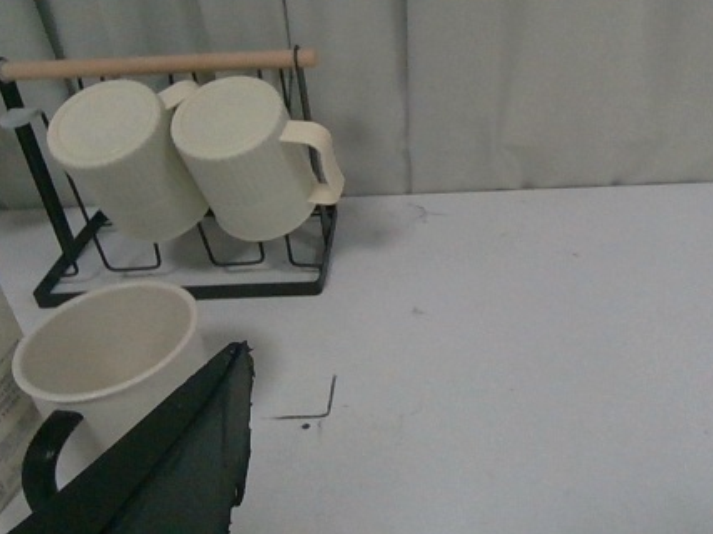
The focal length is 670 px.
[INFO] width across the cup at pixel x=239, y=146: 0.088 m
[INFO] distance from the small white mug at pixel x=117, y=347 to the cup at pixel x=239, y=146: 0.146 m
